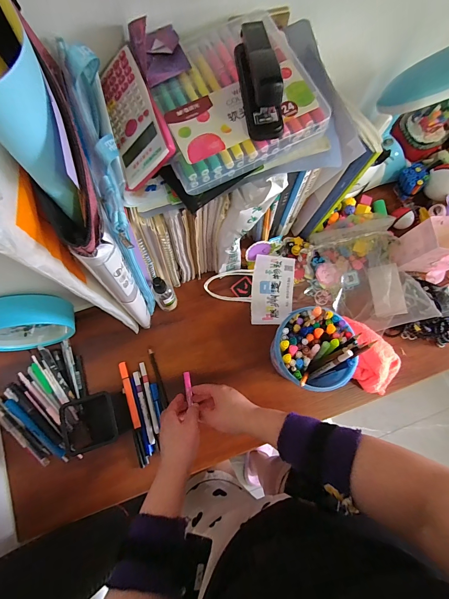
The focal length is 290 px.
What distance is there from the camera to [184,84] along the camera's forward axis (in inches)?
13.88

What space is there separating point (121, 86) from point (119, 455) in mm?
576

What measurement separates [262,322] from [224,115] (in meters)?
0.368

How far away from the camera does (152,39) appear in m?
0.340

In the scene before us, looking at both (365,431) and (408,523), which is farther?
(365,431)

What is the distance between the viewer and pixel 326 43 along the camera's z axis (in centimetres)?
53.2

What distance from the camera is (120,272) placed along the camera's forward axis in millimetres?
330

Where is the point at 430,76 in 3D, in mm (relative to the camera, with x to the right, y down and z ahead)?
(222, -240, 317)

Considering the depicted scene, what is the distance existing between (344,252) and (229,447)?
45.4cm

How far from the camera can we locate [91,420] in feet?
1.803

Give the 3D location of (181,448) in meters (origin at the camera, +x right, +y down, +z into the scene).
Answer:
(-0.060, 0.210, 0.415)

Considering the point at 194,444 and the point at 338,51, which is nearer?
the point at 194,444

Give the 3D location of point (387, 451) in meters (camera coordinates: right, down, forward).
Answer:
(0.178, 0.166, 0.322)

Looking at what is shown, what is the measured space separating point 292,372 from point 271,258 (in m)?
0.238

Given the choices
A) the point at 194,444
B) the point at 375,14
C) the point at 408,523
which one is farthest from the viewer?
the point at 375,14

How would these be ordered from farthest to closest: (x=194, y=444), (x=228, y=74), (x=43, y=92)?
(x=194, y=444) → (x=228, y=74) → (x=43, y=92)

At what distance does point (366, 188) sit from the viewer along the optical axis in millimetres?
671

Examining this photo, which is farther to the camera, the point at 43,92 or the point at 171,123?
the point at 171,123

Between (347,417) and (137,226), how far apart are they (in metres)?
1.344

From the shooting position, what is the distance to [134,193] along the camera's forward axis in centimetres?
36.5

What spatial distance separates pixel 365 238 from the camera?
61.3cm

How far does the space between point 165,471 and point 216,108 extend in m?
0.458

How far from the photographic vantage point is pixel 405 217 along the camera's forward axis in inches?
25.15
